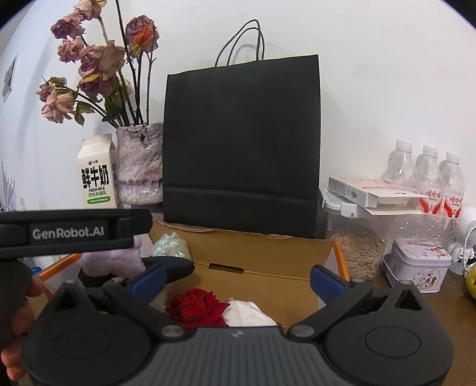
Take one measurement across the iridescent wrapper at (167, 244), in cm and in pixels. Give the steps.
True size ≈ 5.4 cm
Edge pixels: (154, 243), (188, 246)
Size in pixels = √((188 − 154)² + (246 − 243)²) = 34 px
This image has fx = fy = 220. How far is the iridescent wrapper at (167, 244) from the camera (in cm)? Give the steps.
Depth = focal length × true size / size in pixels = 220 × 5.4 / 34 = 34.9 cm
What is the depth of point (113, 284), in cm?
7.9
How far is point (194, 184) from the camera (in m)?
0.341
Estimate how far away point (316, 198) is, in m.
0.276
